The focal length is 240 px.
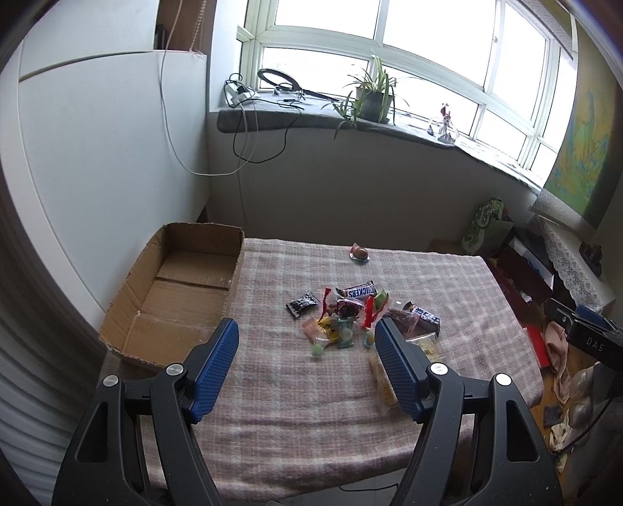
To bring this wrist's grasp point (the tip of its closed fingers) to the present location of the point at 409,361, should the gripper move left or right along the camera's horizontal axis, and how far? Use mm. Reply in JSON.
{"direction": "right", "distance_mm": 39}

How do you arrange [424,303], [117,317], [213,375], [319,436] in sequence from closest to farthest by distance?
[213,375], [319,436], [117,317], [424,303]

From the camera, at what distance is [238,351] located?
0.308 meters

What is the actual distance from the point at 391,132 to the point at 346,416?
2.563ft

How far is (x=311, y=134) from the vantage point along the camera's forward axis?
2.236 feet

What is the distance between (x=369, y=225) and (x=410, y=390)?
2.940 feet

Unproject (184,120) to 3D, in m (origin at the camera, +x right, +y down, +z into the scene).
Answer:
(-0.317, -0.358, 0.485)

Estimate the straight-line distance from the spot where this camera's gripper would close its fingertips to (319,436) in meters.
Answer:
0.210

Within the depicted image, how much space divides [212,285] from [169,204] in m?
0.278

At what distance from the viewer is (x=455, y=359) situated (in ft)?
1.062

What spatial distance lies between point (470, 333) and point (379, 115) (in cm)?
70.0

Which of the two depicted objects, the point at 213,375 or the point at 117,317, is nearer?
the point at 213,375

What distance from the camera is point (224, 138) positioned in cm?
67.1

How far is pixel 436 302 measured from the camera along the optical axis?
417 millimetres

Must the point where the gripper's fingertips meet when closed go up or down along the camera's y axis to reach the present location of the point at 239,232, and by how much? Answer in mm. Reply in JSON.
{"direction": "up", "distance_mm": 79}

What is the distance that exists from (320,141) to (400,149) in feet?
0.902

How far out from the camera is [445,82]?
1.051m

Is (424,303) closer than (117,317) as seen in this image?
No

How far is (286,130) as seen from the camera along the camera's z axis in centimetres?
67.0

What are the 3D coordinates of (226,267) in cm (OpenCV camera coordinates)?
(-14.3, 1.7, 41.1)

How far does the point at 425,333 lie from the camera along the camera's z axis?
36.1cm

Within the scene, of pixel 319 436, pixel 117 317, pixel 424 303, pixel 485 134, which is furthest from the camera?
pixel 485 134

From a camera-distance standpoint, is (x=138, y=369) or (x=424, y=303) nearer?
(x=138, y=369)

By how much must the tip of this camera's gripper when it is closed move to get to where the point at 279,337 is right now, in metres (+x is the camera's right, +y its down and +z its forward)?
(-0.040, 0.080, 0.205)

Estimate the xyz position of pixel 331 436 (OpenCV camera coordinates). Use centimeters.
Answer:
(3.0, 22.0, 23.4)

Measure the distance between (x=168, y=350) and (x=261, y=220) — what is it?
657mm

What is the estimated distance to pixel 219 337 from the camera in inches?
3.77
